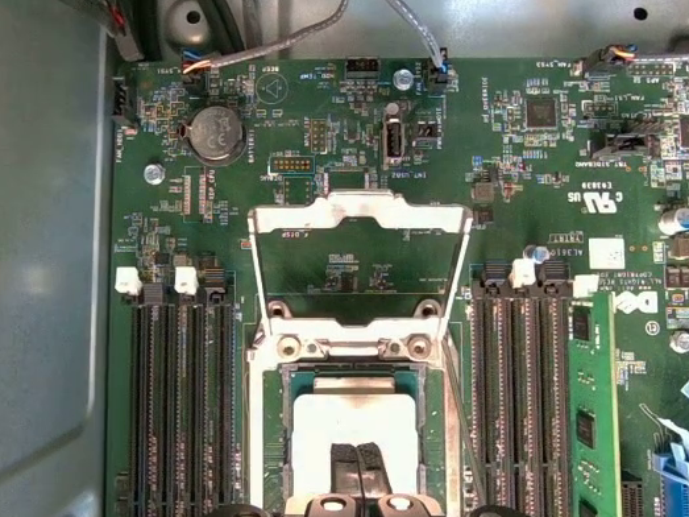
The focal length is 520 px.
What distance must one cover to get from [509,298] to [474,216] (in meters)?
0.032

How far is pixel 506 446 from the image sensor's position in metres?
0.189

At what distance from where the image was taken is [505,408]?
189 mm

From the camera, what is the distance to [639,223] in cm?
19.7

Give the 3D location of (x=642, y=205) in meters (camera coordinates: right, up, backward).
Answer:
(0.111, 0.020, -0.197)

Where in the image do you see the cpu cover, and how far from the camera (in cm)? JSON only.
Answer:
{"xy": [358, 212], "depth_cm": 14.1}

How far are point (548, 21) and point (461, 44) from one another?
3.7cm

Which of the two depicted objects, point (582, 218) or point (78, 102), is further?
point (582, 218)

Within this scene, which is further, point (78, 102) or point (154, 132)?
point (154, 132)

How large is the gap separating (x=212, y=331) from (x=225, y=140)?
0.070m

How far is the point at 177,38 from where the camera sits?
8.36 inches

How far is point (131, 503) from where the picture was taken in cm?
18.6

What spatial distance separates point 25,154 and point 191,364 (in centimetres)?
8.8

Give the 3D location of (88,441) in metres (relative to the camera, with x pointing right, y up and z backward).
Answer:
(-0.090, -0.064, -0.180)

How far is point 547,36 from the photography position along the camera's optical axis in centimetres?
21.4

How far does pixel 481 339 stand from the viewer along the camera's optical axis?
0.191m

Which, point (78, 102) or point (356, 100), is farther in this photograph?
point (356, 100)

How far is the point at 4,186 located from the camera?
134 millimetres
